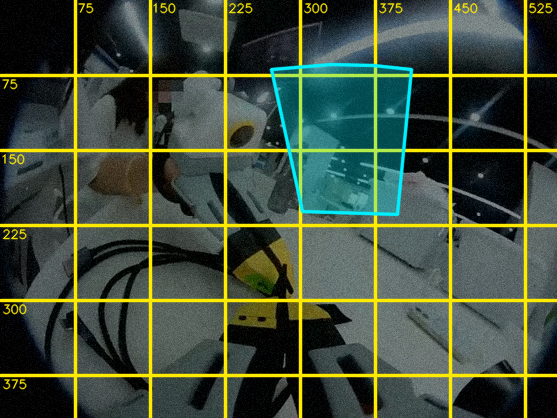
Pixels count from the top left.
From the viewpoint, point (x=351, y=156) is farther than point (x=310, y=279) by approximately 5.01 m.
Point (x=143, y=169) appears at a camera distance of 0.18 m.
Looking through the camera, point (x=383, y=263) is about 0.48 m away.
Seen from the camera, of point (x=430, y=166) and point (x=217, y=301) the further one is point (x=430, y=166).
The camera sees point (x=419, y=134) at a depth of 2.90 m.
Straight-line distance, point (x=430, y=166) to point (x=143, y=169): 5.27 m.
